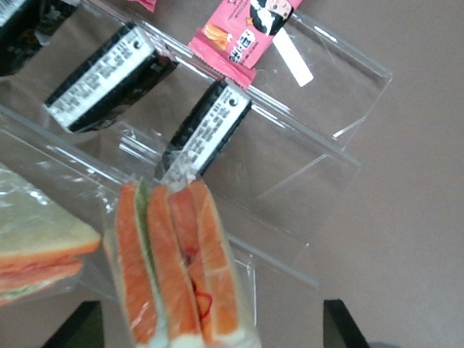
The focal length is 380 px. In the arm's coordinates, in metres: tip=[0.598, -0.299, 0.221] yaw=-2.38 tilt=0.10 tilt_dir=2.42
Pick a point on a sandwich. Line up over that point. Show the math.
Sandwich: at (179, 282)
Spot straight below the gripper: (216, 303)
Error right in the image ≈ -0.014 m
Error up in the image ≈ 0.012 m
Image right, in the arm's axes = (cos(yaw), sin(yaw)) = (cos(-2.38), sin(-2.38)) = (-0.724, -0.690)
Image up, in the arm's axes = (-sin(yaw), cos(yaw)) = (0.690, -0.724)
Move = error right * image right + error up * image up = -0.014 * (-0.724, -0.690) + 0.012 * (0.690, -0.724) = (0.018, 0.001) m
New position = tip + move = (0.598, -0.299) + (0.018, 0.001) = (0.616, -0.298) m
Distance to move = sqrt(0.018^2 + 0.001^2) = 0.018 m
Lined up already (within 0.02 m)? 0.018 < 0.02, so yes
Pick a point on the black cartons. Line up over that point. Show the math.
Black cartons: at (209, 127)
Spot straight below the gripper: (216, 303)
Error right in the image ≈ -0.006 m
Error up in the image ≈ 0.064 m
Image right, in the arm's axes = (cos(yaw), sin(yaw)) = (cos(-2.38), sin(-2.38)) = (-0.724, -0.690)
Image up, in the arm's axes = (-sin(yaw), cos(yaw)) = (0.690, -0.724)
Move = error right * image right + error up * image up = -0.006 * (-0.724, -0.690) + 0.064 * (0.690, -0.724) = (0.049, -0.042) m
New position = tip + move = (0.598, -0.299) + (0.049, -0.042) = (0.647, -0.341) m
Distance to move = sqrt(0.049^2 + (-0.042)^2) = 0.065 m
Lined up already (within 0.02 m)? 0.065 >= 0.02, so no
